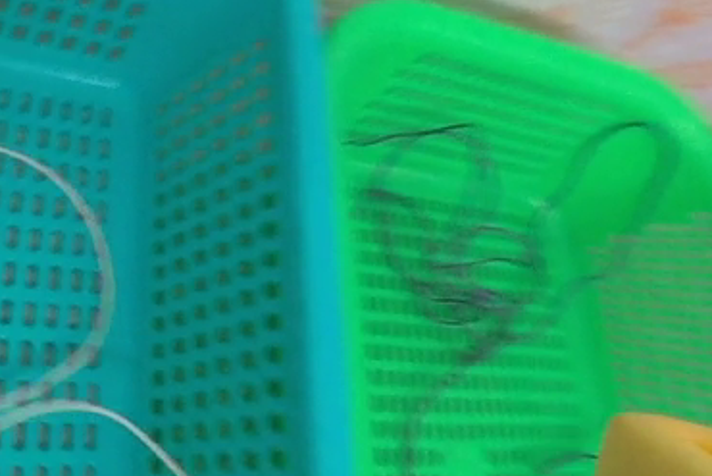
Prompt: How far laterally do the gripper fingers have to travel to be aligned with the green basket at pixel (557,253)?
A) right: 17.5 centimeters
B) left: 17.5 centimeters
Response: A) right: 17.5 centimeters

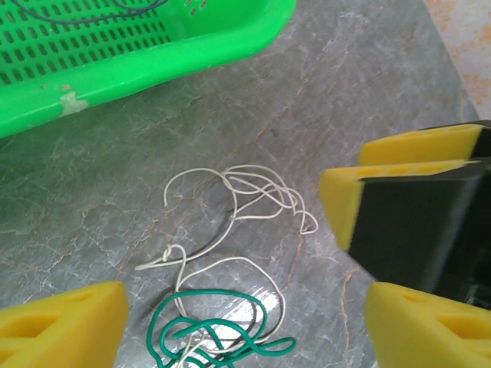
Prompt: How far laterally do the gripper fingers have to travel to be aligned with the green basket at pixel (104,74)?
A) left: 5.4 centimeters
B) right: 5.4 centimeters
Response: A) left: 5.4 centimeters

